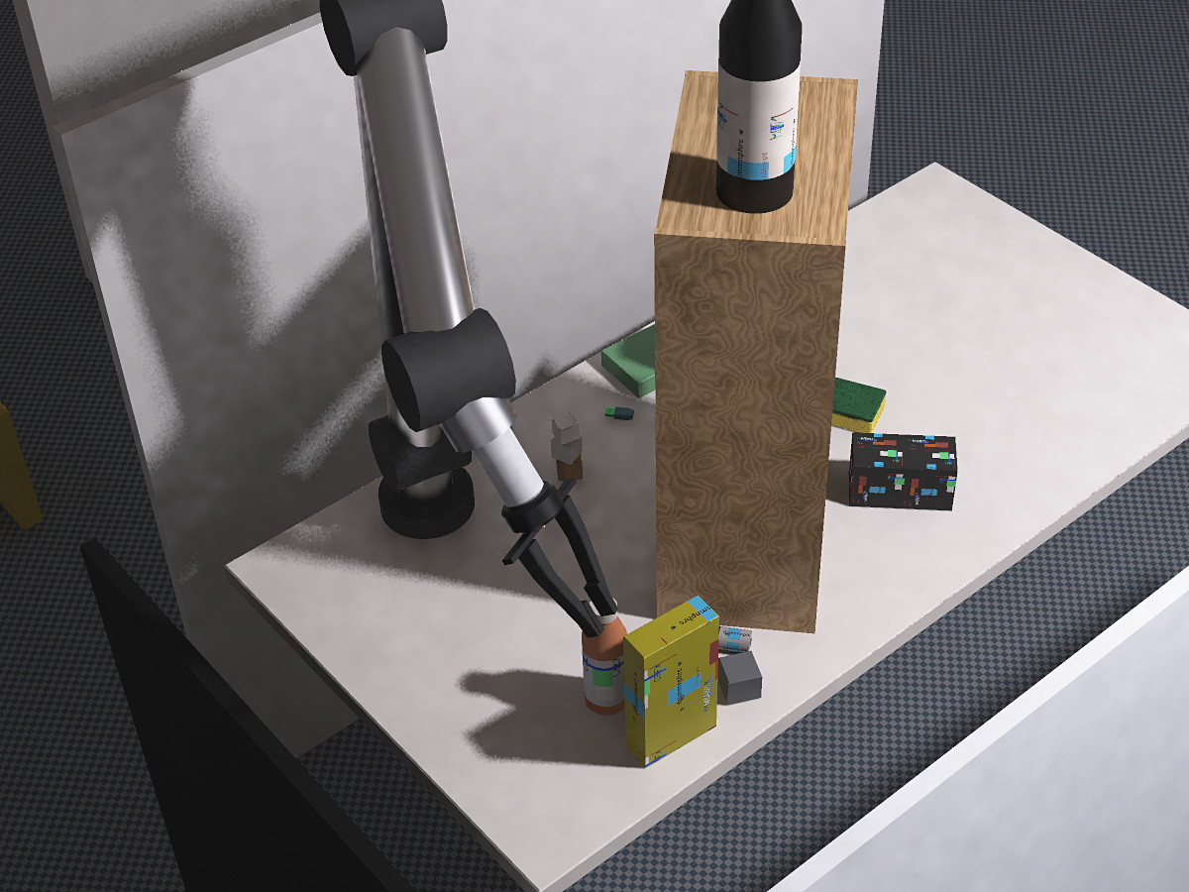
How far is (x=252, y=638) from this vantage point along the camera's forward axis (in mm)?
2641

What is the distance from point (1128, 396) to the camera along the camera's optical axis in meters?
2.489

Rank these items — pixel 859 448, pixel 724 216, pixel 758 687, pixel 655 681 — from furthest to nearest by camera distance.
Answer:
1. pixel 859 448
2. pixel 758 687
3. pixel 655 681
4. pixel 724 216

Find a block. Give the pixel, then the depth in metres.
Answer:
(565,428), 2.350 metres

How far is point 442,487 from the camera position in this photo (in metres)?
2.320

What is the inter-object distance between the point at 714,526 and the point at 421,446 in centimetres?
37.6

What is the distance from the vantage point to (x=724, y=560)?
2148 millimetres

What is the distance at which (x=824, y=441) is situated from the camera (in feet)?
6.570

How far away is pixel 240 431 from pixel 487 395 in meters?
0.740

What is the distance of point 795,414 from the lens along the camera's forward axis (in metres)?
1.983

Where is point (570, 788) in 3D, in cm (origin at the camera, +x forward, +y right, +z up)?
(206.3, -2.6, -36.8)

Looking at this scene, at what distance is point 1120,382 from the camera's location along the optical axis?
251.0cm

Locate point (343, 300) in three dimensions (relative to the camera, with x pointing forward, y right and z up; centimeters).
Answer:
(241.0, -31.5, 18.2)

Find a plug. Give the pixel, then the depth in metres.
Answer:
[620,413], 2.478 metres

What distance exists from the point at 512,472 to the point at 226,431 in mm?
715

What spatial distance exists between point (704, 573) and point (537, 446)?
1.228 ft

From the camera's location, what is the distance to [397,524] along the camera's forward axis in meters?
2.328

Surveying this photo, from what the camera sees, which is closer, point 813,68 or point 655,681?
point 655,681

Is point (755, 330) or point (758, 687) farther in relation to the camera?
point (758, 687)
